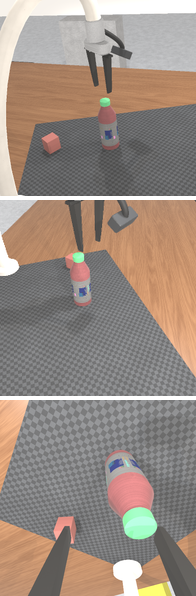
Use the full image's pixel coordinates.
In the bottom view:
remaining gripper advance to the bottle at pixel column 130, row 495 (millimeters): 50
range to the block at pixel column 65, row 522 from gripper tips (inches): 9.3
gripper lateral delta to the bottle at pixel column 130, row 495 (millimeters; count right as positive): 22
